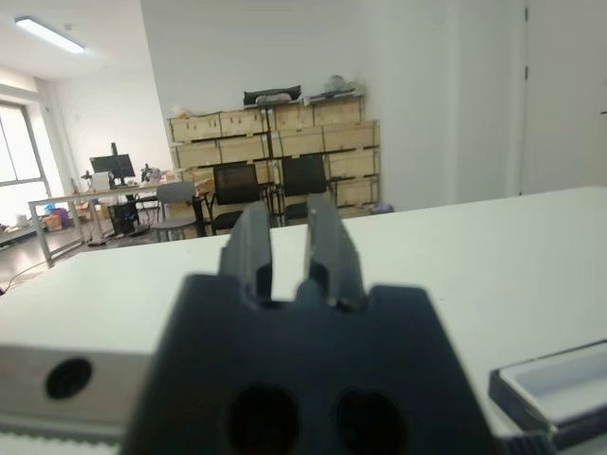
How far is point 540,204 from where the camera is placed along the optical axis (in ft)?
2.068

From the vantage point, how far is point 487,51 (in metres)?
2.120

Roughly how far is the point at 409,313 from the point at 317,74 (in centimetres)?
336.1

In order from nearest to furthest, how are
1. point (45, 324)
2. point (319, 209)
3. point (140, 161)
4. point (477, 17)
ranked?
point (319, 209) → point (45, 324) → point (477, 17) → point (140, 161)

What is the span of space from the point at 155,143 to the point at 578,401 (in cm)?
504.6

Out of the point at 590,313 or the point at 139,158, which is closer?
the point at 590,313

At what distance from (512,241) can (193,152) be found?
309.1 centimetres

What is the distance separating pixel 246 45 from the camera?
286.7 centimetres

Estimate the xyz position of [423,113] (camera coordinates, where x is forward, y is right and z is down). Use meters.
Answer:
(2.460, 1.201, -1.019)

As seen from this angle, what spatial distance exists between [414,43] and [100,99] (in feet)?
14.819

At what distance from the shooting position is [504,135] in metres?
2.254

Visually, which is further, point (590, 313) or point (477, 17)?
point (477, 17)

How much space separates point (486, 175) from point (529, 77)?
760 millimetres

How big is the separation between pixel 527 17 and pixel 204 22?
9.046 feet

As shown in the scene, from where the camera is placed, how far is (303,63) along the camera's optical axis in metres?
2.917

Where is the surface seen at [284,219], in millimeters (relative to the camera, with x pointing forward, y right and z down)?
(2751, -28, -93)

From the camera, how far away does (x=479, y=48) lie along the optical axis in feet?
6.974

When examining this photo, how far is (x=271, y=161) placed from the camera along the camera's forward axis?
310.0cm

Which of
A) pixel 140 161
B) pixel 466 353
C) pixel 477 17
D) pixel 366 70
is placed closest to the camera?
pixel 466 353

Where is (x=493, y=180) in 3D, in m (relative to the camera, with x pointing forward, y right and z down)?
(2.354, 1.746, -0.409)

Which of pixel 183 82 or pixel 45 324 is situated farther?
pixel 183 82

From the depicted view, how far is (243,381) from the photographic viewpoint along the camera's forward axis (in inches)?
1.72

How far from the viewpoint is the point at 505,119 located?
7.307ft
